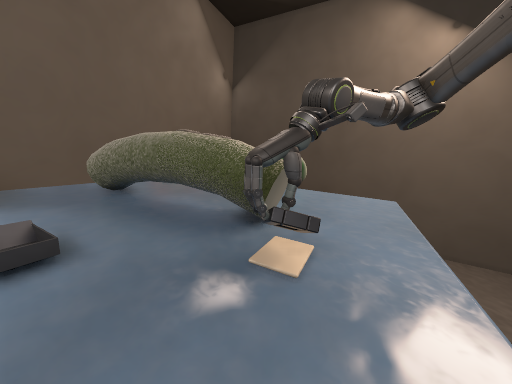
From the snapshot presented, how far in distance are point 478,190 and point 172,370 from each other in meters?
2.613

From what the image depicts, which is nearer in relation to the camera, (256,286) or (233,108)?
(256,286)

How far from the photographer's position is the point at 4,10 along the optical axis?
1034mm

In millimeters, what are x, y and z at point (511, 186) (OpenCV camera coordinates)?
(2160, -46, 1681)

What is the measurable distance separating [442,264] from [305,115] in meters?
0.434

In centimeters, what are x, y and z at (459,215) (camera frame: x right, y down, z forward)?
(190.4, 22.0, 186.0)

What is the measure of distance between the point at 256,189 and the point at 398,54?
2.454 metres

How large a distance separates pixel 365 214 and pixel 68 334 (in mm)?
858

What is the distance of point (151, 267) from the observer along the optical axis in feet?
1.162

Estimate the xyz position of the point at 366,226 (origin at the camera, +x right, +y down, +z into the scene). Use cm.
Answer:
(35.8, 11.2, 64.4)

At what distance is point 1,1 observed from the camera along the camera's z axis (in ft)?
3.354

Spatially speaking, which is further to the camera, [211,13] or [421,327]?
[211,13]

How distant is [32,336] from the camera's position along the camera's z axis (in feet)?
0.710

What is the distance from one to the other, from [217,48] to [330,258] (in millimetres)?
2828

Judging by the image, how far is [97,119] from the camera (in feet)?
4.771

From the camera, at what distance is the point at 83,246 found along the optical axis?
1.353 ft

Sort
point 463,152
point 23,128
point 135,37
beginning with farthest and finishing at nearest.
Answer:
1. point 463,152
2. point 135,37
3. point 23,128

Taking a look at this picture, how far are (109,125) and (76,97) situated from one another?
9.54 inches

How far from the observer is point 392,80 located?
1952 mm

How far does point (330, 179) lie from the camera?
234.9 centimetres

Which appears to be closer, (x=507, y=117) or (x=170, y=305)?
(x=170, y=305)

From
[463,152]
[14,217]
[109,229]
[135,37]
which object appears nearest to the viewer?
[109,229]

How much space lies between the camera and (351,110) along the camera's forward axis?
300 millimetres
